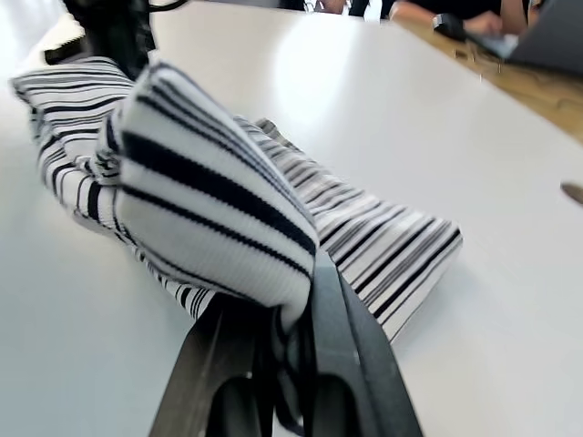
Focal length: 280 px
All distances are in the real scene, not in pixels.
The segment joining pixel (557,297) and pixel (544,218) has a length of 0.094 metres.
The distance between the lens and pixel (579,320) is 0.179 metres.
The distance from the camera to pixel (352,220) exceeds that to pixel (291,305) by 0.124 metres.
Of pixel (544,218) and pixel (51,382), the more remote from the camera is pixel (544,218).
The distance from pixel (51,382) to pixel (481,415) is 0.210 metres.
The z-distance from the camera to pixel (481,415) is 0.138 metres.
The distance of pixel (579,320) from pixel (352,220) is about 0.164 metres.
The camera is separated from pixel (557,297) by 0.190 metres.
